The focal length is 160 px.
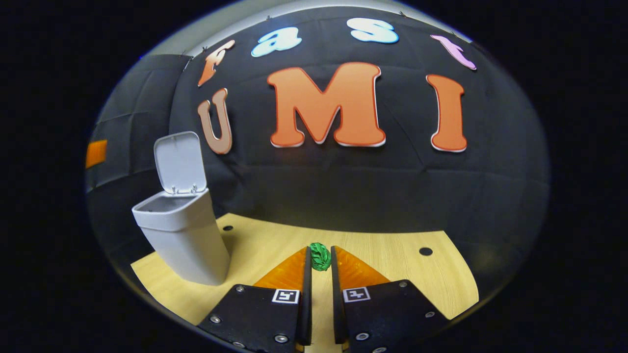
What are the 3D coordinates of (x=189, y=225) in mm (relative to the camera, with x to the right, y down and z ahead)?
(-272, 110, 245)

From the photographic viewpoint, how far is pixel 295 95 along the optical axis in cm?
42.5

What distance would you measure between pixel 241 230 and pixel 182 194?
32.2 cm

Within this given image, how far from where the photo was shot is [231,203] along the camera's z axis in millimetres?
717

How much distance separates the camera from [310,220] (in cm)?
61.4

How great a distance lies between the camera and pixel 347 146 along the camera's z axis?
1.470ft

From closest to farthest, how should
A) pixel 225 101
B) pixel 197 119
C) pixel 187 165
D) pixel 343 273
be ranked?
pixel 343 273
pixel 187 165
pixel 225 101
pixel 197 119

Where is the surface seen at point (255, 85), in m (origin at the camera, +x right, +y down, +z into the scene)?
(-0.220, -0.407, 0.449)

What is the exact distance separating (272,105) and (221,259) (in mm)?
579

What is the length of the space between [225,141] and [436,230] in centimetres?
98.6

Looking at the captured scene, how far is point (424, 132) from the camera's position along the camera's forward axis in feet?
1.185

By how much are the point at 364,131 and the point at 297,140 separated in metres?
0.211

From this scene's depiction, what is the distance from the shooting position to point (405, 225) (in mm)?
506

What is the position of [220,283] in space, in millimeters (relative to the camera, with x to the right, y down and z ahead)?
(-269, 333, 288)

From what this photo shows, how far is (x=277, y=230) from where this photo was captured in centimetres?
61.2

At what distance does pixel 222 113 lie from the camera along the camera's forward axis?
50.3cm

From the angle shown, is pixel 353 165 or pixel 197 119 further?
pixel 197 119

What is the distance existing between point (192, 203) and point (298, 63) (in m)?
0.567

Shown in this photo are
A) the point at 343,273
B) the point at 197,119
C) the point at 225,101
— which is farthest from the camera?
the point at 197,119

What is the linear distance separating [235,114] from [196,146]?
25.1 centimetres

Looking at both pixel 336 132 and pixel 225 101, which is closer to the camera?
pixel 336 132

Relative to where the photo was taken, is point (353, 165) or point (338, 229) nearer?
point (353, 165)

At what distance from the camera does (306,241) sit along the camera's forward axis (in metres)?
0.536
